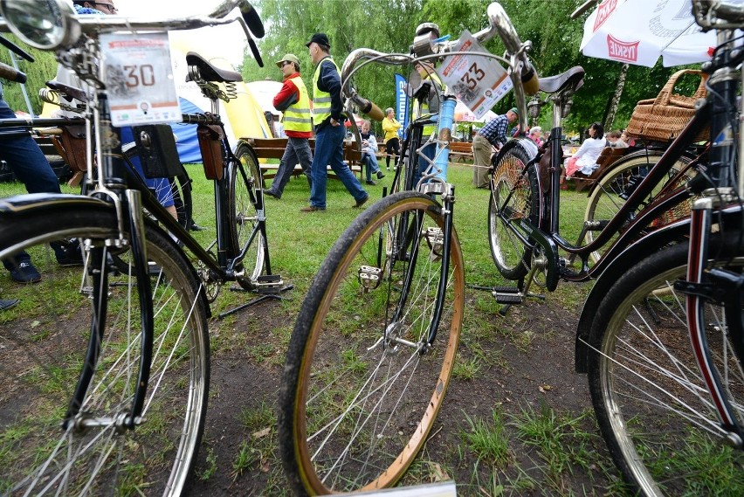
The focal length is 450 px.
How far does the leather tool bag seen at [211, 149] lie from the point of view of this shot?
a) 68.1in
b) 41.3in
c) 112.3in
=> a)
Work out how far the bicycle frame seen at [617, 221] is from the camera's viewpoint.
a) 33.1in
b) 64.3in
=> b)
